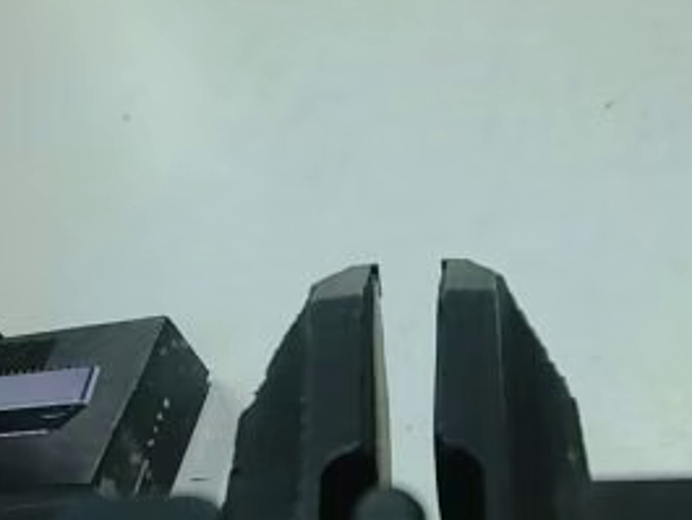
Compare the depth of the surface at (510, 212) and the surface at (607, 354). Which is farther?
The surface at (510, 212) is more distant.
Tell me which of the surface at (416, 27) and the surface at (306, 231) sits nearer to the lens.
The surface at (306, 231) is closer to the camera.
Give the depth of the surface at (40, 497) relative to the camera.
Around 18.9 centimeters.
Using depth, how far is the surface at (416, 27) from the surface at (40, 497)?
Roughly 27.3 centimeters.
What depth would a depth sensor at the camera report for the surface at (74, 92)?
Approximately 45.2 centimeters.
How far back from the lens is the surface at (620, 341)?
I'd estimate 19.4 centimeters.
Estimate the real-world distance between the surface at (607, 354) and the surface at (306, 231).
roughly 12.2 centimeters
